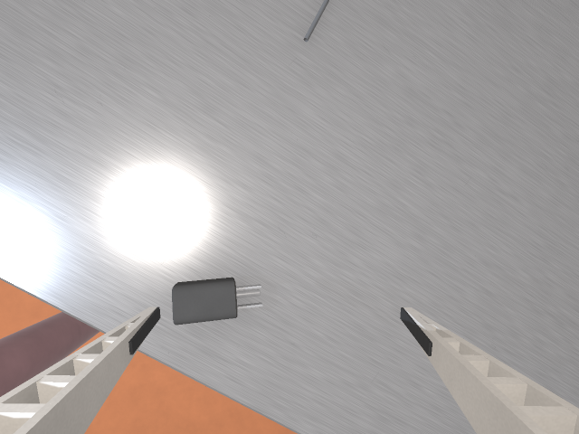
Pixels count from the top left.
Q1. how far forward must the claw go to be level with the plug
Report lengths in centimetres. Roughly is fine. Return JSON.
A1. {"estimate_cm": 6}

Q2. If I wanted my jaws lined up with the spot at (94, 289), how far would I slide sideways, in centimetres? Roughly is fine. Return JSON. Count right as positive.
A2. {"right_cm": -13}

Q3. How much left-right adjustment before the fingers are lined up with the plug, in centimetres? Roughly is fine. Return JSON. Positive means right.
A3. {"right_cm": -5}

